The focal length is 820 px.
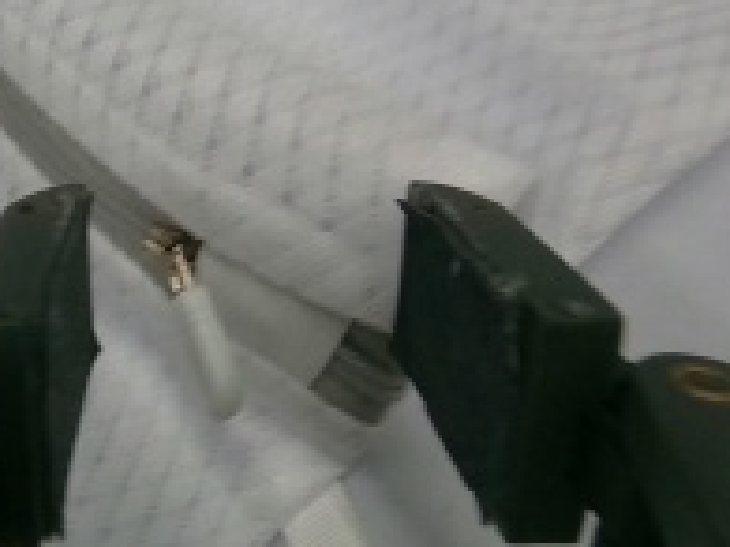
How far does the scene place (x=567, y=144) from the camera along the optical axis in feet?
0.50

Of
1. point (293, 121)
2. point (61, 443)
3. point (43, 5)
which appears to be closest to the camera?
point (61, 443)

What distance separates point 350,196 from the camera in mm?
114

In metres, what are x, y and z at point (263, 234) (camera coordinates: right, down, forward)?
(-0.015, -0.006, 0.117)

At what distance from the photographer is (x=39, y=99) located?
14.0 cm

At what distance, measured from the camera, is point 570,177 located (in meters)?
0.15

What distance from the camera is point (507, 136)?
15.2 centimetres

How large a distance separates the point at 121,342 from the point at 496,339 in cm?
7.6

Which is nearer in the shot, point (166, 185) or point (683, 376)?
point (683, 376)

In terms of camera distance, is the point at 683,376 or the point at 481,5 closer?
the point at 683,376

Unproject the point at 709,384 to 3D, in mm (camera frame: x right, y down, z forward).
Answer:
(29, 9, 77)

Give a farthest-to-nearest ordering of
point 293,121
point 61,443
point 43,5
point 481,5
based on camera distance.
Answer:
point 481,5 → point 43,5 → point 293,121 → point 61,443

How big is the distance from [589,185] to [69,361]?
9.9cm

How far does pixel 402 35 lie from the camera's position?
6.37 inches

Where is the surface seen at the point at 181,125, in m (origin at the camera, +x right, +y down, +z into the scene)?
(-0.030, -0.024, 0.129)

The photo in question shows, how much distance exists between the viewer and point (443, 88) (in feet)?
0.51

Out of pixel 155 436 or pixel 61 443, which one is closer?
pixel 61 443

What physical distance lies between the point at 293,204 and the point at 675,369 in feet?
0.18

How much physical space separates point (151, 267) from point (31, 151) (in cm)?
3.8

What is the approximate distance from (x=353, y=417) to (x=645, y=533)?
6.1cm

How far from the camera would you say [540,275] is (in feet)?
0.27

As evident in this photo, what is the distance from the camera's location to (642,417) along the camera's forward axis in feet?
0.24
